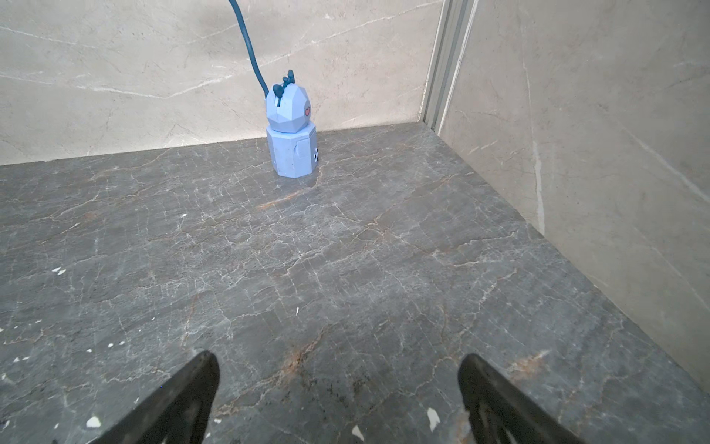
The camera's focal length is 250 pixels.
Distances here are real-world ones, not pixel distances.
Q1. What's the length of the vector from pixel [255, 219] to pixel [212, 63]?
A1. 24.8 centimetres

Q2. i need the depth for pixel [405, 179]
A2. 32.6 centimetres

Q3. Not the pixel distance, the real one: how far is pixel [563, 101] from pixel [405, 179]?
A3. 18.8 centimetres

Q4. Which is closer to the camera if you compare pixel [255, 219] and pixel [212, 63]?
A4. Pixel [255, 219]

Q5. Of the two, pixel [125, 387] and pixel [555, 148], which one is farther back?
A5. Pixel [555, 148]

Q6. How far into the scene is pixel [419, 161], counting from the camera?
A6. 35.7 centimetres

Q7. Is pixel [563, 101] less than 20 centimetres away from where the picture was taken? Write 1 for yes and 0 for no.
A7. 0

